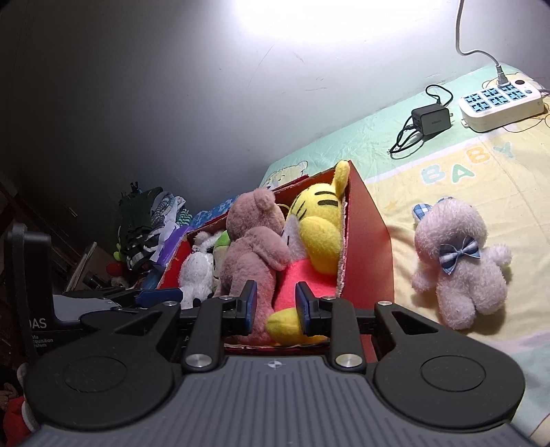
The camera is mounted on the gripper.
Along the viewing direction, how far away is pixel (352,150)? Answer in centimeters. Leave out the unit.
52

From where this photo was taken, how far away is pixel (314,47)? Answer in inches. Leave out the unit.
20

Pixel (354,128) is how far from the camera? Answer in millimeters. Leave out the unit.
586

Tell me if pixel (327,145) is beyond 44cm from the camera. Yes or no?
yes

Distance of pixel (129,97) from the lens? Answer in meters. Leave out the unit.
0.69

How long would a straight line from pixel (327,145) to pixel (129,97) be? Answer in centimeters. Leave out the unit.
68

